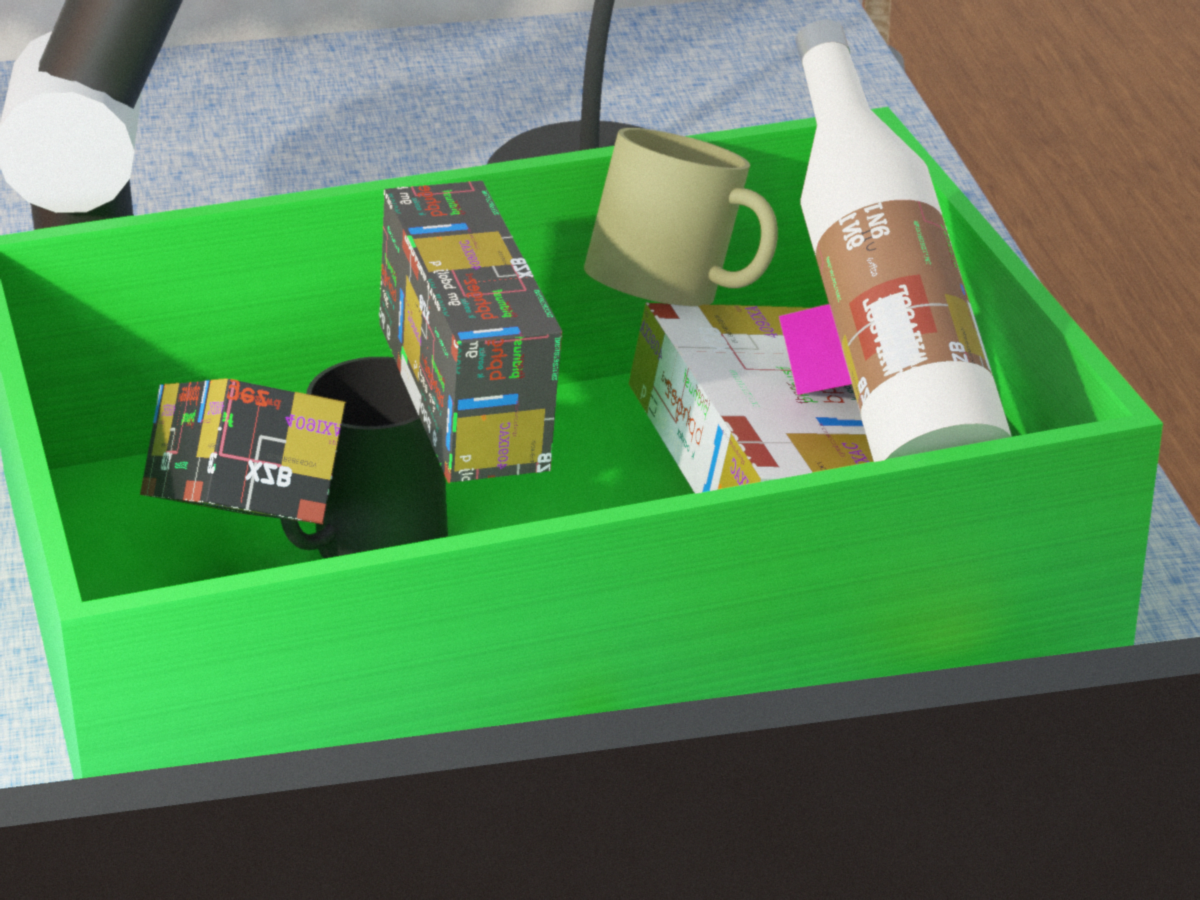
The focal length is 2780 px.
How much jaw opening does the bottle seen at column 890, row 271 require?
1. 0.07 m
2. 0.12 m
1

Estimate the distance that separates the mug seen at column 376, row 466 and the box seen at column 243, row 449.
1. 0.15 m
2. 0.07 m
1

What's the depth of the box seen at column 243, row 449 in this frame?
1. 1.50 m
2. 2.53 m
1

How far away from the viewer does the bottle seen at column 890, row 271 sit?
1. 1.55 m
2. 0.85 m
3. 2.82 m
1

